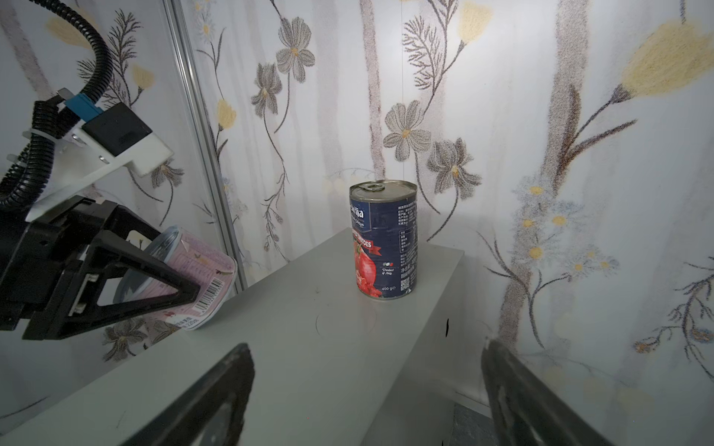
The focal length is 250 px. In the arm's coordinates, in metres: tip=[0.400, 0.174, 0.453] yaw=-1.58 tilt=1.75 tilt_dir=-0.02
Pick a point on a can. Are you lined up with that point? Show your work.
Can: pixel (383, 200)
Where the gripper would land, going straight down: below the picture
Offset right in the picture ≈ 0.020 m
Offset up in the picture ≈ 0.157 m
Picture right, in the arm's axes = (cos(yaw), sin(yaw)) = (cos(-1.58), sin(-1.58)) = (-0.009, -1.000)
Picture up, in the arm's axes = (-sin(yaw), cos(yaw)) = (1.000, -0.009)
Move = offset right * picture right + offset up * picture up = 0.020 * (-0.009, -1.000) + 0.157 * (1.000, -0.009) = (0.157, -0.021) m
Target = tip + move = (0.400, 0.174) + (0.157, -0.021) = (0.557, 0.153) m
Length of the move = sqrt(0.157^2 + (-0.021)^2) = 0.158 m
Lined up (within 0.02 m)? 0.158 >= 0.02, so no
